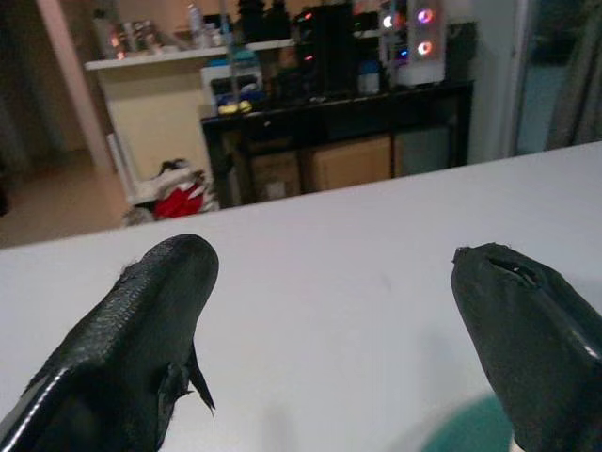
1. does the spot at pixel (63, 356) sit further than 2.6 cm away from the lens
Yes.
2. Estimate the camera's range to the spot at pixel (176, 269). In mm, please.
78 mm.
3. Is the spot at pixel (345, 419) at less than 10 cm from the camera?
No.
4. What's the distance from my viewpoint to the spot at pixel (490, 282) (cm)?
8.3 cm.
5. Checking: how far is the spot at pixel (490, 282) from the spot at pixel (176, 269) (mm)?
67 mm.
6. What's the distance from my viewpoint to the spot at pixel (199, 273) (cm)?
8.8 cm.
